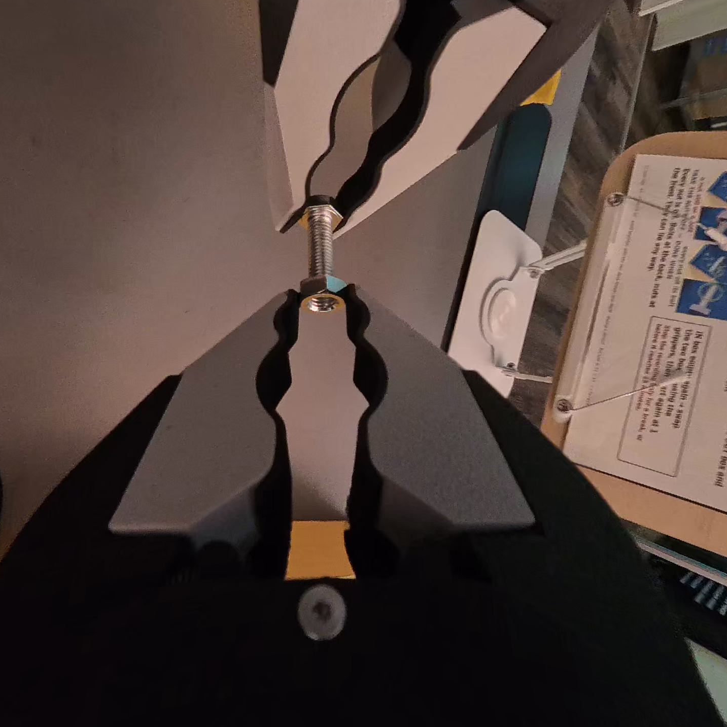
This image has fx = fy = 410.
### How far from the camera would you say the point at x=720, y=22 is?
250.8cm.

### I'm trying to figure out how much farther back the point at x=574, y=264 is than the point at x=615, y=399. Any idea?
208.4cm.

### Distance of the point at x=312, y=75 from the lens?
10.6cm.

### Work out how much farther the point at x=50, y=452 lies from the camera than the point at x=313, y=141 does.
10.9cm.

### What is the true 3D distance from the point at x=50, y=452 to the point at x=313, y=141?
23.7cm.

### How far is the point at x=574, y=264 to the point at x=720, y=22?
176.3cm.

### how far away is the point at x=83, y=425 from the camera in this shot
24.1cm.

